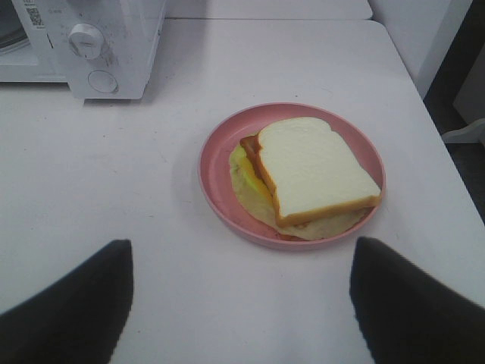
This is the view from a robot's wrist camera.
> How far do the arm's fingertips sit from the sandwich at (307, 176) in centimeters? Round it. Leave out the unit.
28
> How far is the pink plate at (220, 177) in front of your fingers, counting only the direction they point in centimeters? Round it. Leave out the unit.
31
> Which way to the pink plate at (220, 177) from the tool tip, left or right?
left
